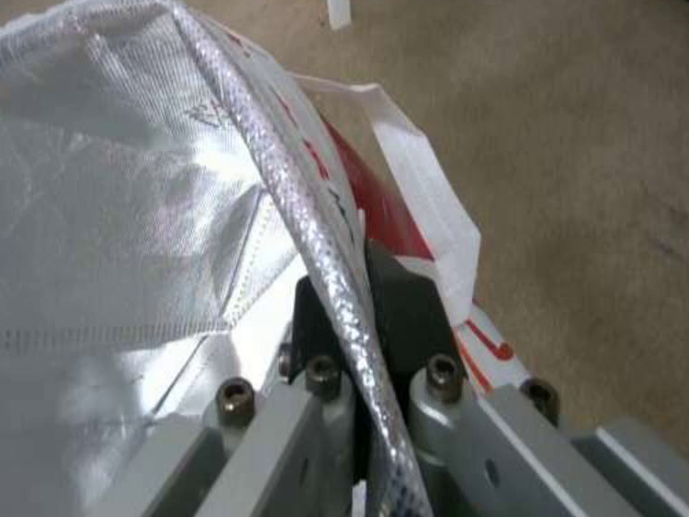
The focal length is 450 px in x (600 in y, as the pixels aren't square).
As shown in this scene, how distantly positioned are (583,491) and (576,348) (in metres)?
0.59

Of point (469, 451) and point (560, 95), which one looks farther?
point (560, 95)

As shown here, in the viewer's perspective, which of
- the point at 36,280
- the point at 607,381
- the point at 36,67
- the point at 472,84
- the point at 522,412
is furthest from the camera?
the point at 472,84

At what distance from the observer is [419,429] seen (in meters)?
0.09

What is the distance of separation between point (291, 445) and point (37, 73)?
0.14 metres

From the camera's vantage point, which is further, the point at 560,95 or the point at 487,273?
the point at 560,95

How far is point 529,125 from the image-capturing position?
0.80 metres

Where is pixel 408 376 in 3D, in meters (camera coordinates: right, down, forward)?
(0.014, 0.020, 0.099)

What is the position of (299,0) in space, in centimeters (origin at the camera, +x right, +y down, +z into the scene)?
(-12.2, -51.3, 116.1)

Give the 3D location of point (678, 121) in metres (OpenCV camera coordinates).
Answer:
(0.545, -0.169, 0.749)

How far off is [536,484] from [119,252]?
7.73 inches

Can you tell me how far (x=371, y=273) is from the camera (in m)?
0.13

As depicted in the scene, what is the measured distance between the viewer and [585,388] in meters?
0.57

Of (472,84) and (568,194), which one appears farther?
(472,84)

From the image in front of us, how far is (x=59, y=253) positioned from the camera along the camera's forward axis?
195 millimetres

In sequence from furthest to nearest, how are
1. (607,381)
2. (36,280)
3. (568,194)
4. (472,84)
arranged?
(472,84) > (568,194) > (607,381) > (36,280)

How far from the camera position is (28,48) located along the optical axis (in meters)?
0.14

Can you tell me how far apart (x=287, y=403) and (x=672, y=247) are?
73.3 centimetres

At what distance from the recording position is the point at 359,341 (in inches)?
3.73

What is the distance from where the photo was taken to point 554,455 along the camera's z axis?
73mm

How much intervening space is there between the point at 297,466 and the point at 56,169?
0.16 m

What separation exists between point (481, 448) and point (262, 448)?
0.132 feet

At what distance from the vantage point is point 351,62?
0.99 meters
